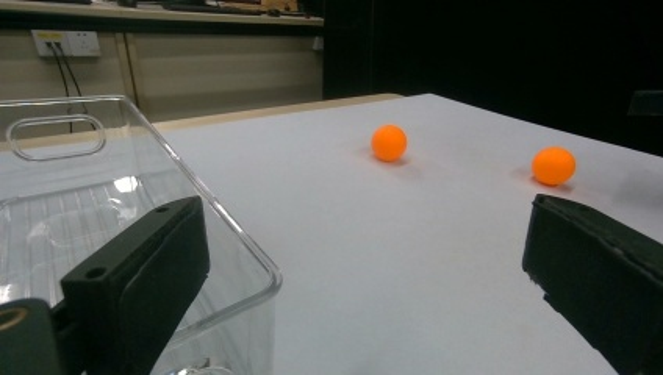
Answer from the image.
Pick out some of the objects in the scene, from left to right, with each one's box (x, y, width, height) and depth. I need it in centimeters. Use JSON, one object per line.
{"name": "clear plastic container", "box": [0, 97, 281, 278], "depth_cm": 27.6}
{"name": "white power outlet", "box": [31, 30, 69, 26], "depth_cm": 115.5}
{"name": "orange ball", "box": [372, 123, 35, 39], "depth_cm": 36.8}
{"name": "orange ball", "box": [532, 147, 43, 39], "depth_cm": 34.6}

